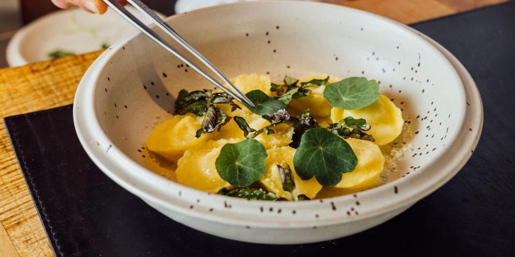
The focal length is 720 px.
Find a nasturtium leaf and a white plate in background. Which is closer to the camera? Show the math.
Nasturtium leaf: at (323, 157), depth ≈ 40.2 cm
White plate in background: at (68, 35), depth ≈ 84.0 cm
Compare the depths: 40.2 < 84.0
Closer to the camera: nasturtium leaf
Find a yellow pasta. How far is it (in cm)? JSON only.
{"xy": [376, 119], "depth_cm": 45.5}
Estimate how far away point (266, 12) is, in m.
0.534
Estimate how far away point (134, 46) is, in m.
0.481
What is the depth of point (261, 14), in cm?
53.3
